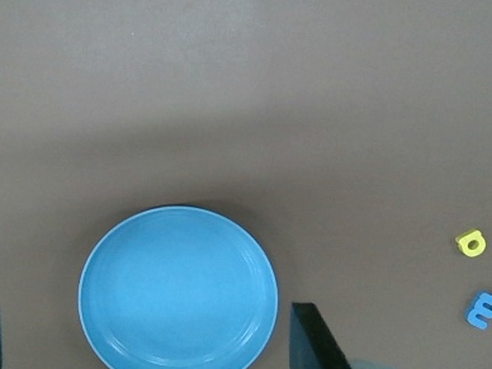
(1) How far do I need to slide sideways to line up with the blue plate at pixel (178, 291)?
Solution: Right by 1.0cm
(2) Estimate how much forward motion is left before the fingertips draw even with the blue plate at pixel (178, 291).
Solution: 33.4cm
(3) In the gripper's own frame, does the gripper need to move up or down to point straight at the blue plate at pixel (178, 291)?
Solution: Down
